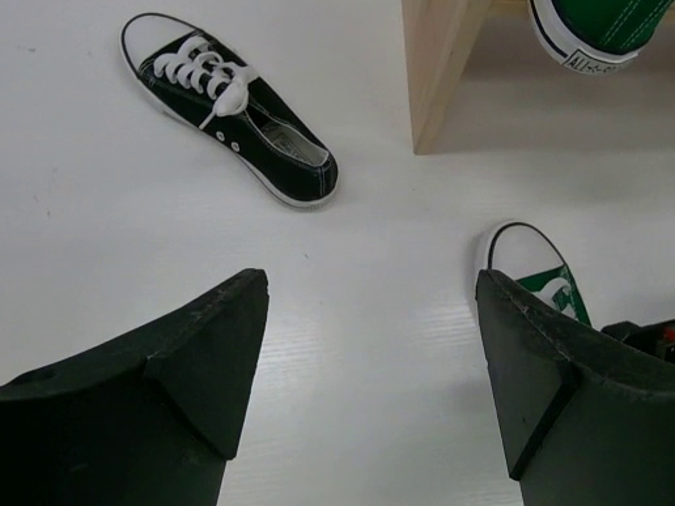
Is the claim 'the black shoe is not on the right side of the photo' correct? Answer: yes
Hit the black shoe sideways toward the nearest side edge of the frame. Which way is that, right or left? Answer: left
